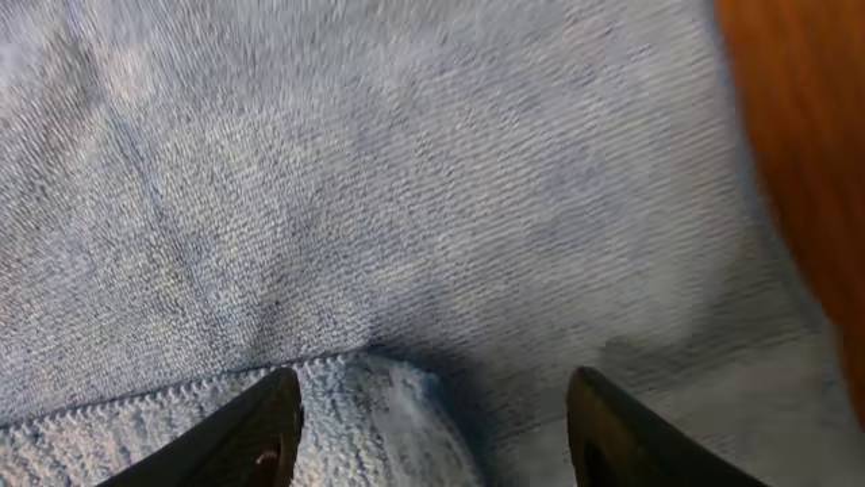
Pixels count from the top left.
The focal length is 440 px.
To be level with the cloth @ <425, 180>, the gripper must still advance 3.9 cm.
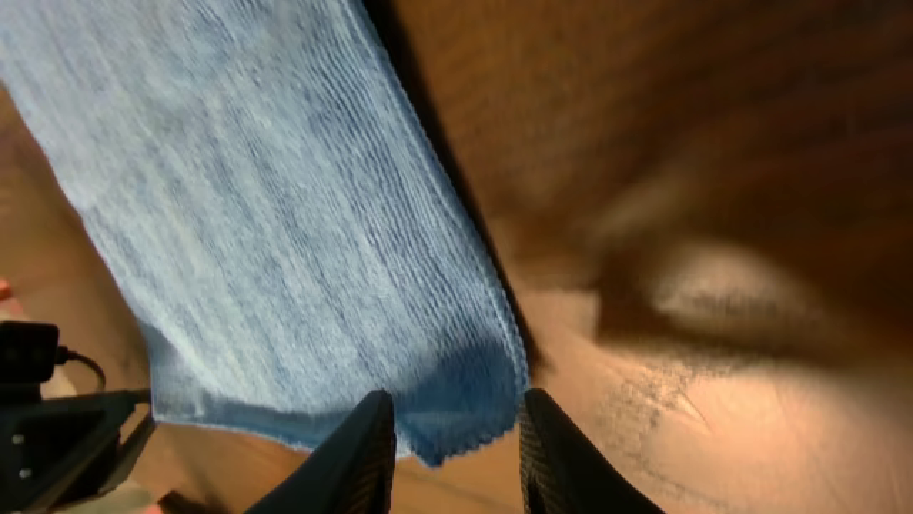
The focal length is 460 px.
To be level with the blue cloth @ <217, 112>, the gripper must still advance 8.4 cm.
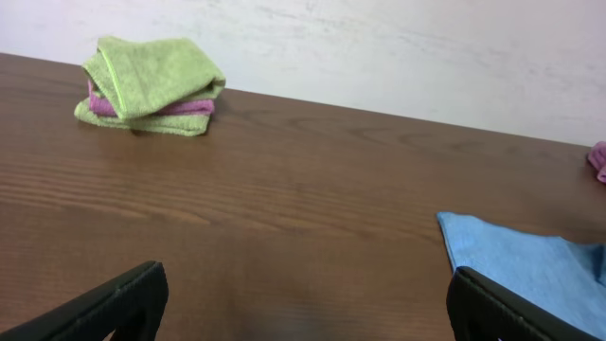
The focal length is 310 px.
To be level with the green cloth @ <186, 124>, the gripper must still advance 34.5 cm.
